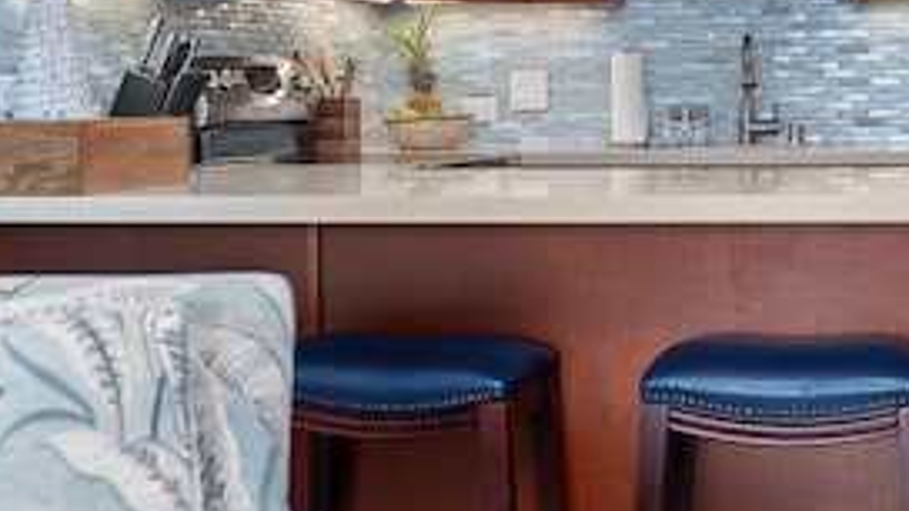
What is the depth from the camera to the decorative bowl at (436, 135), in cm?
529.7
